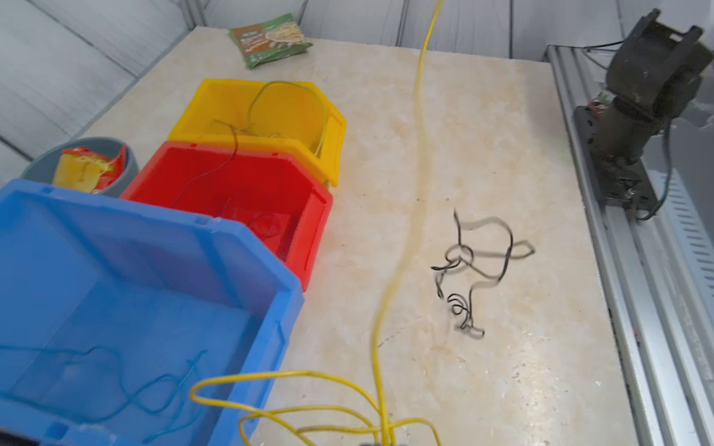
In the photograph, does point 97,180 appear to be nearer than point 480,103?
Yes

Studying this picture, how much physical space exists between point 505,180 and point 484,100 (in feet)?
0.572

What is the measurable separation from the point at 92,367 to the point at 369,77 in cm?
52.6

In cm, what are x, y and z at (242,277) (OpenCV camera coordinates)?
(-9.4, 4.4, 29.1)

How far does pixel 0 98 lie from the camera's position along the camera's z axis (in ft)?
1.501

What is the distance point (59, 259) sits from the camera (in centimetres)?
32.1

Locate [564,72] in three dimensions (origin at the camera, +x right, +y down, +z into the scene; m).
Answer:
(0.358, -0.239, 0.604)

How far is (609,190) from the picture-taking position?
418 millimetres

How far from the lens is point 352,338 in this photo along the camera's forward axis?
1.031 feet

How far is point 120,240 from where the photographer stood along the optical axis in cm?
30.0

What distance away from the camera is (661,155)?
468 millimetres

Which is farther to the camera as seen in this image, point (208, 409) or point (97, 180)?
point (97, 180)

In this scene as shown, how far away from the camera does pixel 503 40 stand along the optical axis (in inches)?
27.41

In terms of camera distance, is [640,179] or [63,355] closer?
[63,355]

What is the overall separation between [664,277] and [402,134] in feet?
1.143

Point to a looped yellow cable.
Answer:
(424, 178)

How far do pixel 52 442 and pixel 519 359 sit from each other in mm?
324

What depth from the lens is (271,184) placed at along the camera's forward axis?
1.258ft
